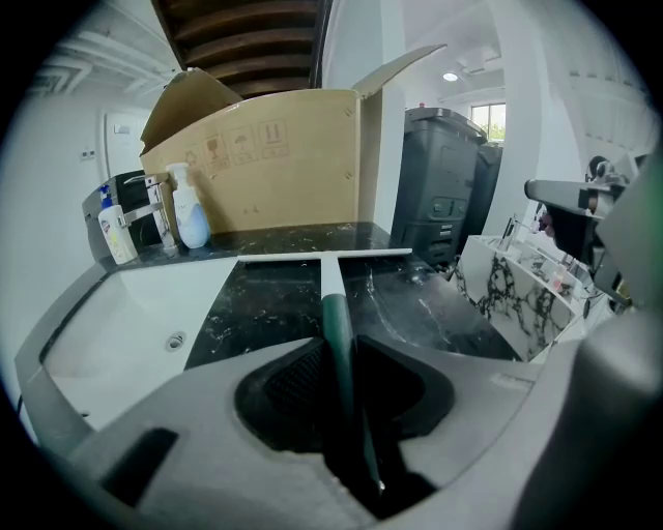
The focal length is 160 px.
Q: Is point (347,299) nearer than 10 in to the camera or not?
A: yes
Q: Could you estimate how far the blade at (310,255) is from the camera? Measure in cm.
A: 21.1 cm
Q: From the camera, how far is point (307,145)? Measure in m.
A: 0.251 m
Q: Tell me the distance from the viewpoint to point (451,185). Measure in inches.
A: 26.5 in
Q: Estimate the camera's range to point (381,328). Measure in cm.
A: 13.1 cm
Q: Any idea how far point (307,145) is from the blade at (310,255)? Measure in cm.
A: 21.4 cm
